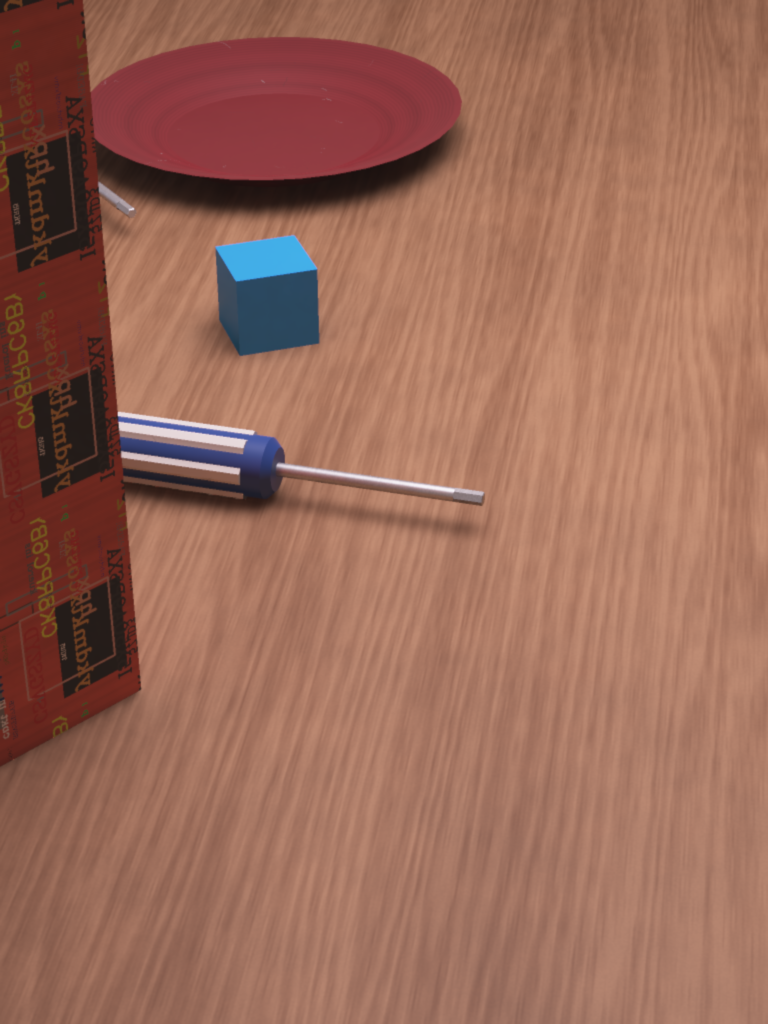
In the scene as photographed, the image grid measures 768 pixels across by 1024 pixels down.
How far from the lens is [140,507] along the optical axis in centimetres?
75.5

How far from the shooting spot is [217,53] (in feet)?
3.535

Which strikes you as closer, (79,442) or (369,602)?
(79,442)

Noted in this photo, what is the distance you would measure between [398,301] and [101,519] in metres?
0.286

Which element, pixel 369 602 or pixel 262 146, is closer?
pixel 369 602

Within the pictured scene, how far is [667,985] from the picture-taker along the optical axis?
0.559 meters

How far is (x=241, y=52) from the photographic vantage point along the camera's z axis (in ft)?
3.543

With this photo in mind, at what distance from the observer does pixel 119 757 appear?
25.18 inches

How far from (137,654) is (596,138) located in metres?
0.459

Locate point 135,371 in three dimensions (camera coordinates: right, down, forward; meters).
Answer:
(-0.094, -0.053, 0.837)

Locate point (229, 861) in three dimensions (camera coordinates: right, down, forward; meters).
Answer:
(-0.042, 0.095, 0.601)

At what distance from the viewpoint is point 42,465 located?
60.2 cm

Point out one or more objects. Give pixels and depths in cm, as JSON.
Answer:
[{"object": "plate", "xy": [273, 109], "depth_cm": 104.8}, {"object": "screwdriver", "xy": [238, 463], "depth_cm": 74.5}]

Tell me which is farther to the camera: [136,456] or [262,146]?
[262,146]

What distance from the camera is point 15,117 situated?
55.1cm

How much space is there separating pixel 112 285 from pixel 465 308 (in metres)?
0.145

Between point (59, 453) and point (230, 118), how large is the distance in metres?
0.466

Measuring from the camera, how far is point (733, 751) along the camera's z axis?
2.097 feet
